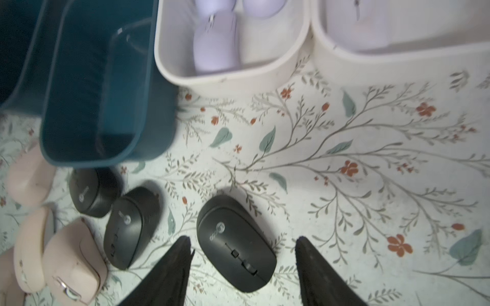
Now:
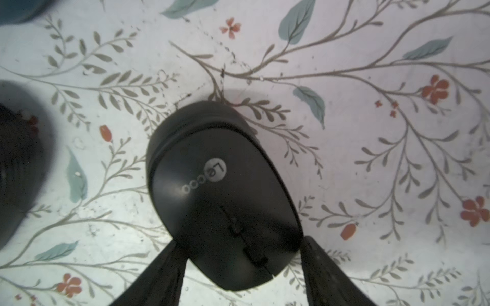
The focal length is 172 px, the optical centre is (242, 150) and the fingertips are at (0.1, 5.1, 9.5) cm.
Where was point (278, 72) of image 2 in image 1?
[260, 166]
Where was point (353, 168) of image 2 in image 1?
[307, 216]
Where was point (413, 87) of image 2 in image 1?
[335, 168]
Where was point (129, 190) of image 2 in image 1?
[193, 228]
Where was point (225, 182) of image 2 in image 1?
[225, 233]
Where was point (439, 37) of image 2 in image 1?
[344, 140]
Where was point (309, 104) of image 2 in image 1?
[278, 181]
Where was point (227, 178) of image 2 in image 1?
[225, 231]
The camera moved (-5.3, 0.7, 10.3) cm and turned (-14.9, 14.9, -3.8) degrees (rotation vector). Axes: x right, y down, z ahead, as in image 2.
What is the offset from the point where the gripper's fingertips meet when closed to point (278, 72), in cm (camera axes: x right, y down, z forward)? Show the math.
Same point in image 1: (260, 166)
Lens distortion: small
With the camera's turn undone = (260, 166) rotated by (14.9, -14.9, 3.8) degrees = (215, 120)
Shift in x = 215 - 278 = -63 px
Pixels from centre = 215 - 242 = -27 px
Depth = (focal length × move right - pixels from centre × move ahead) / shift = (172 × (-5.3) - (-27) × 10.3) / (-63) = (-911.6 - (-278.1)) / (-63) = -633.5 / (-63) = 10.1 cm
Right of the camera ≈ 2.1 cm
Down from the camera ≈ -4.3 cm
Offset = (right, down, depth) - fingertips = (2.1, -4.3, 10.1) - (0.1, 5.1, 9.5) = (2.0, -9.4, 0.6) cm
Is that point where the fingertips would close? no
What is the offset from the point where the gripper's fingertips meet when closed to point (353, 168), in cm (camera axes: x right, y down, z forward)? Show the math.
Same point in image 1: (307, 216)
Lens distortion: small
With the camera's turn undone = (307, 216) rotated by (14.9, -14.9, 3.8) degrees = (254, 168)
Shift in x = 254 - 353 = -99 px
Pixels from centre = 254 - 242 = 12 px
Depth = (focal length × move right - pixels from centre × move ahead) / shift = (172 × (-5.3) - 12 × 10.3) / (-99) = (-911.6 - 123.6) / (-99) = -1035.2 / (-99) = 10.5 cm
Right of the camera = (x - centre x) × depth / focal length = (353 - 242) × 10.5 / 172 = 6.8 cm
Down from the camera = (y - centre y) × depth / focal length = (168 - 150) × 10.5 / 172 = 1.1 cm
Offset = (right, down, depth) - fingertips = (6.8, 1.1, 10.5) - (0.1, 5.1, 9.5) = (6.7, -4.0, 1.0) cm
Is that point where the fingertips would close? no
